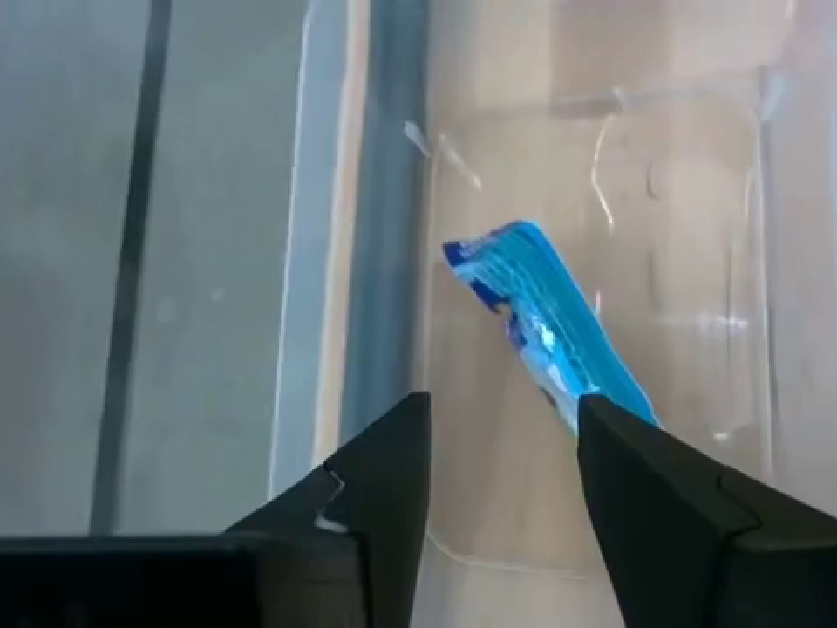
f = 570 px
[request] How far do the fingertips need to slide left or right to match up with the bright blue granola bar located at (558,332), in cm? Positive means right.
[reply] +2.2
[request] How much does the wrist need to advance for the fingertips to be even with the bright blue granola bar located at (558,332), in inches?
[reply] 2.6
